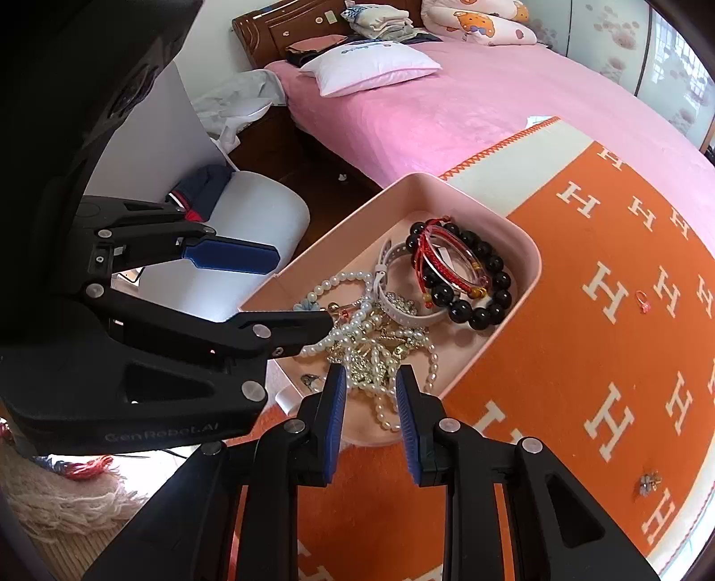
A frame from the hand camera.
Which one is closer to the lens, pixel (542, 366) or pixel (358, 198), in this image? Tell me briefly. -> Between pixel (542, 366) and pixel (358, 198), the one that comes first in depth is pixel (542, 366).
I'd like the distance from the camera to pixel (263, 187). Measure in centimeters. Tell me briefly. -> The camera sees pixel (263, 187) at a depth of 59.1 cm.
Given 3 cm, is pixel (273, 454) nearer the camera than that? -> no
